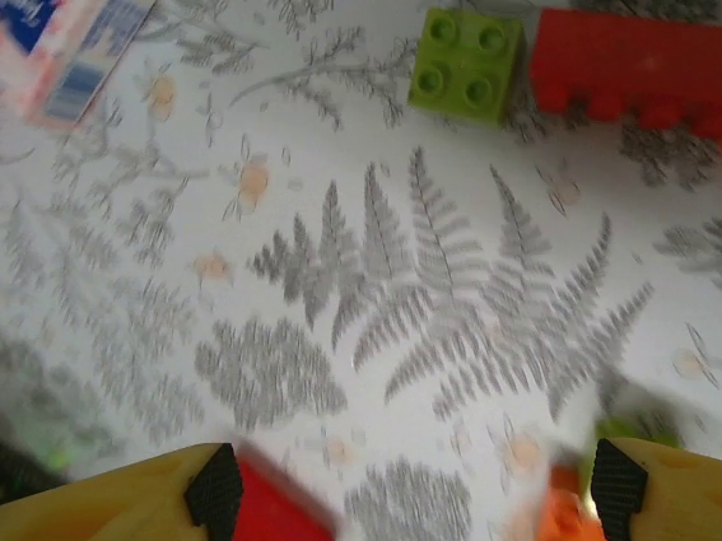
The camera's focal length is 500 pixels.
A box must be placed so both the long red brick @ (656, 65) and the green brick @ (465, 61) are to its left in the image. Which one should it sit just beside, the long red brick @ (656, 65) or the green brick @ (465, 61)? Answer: the long red brick
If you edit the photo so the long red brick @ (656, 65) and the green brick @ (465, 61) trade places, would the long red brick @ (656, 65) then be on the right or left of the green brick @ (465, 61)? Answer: left
